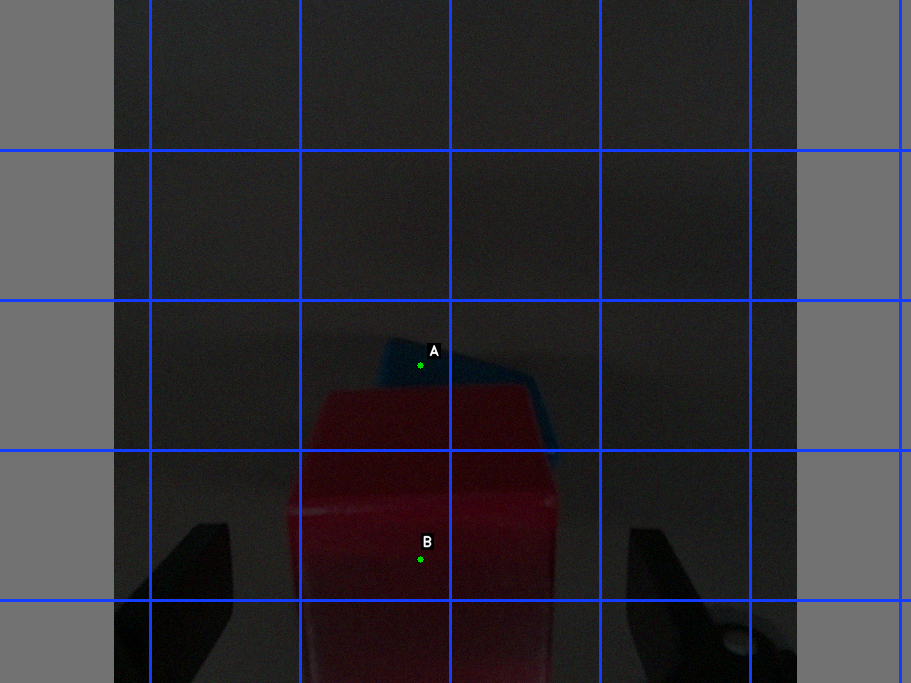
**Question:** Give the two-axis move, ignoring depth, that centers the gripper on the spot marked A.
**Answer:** 0.008 metres left and 0.034 metres up.

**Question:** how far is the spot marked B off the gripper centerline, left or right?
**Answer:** 0.001 metres left.

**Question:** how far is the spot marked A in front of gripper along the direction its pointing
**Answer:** Roughly 0.049 metres.

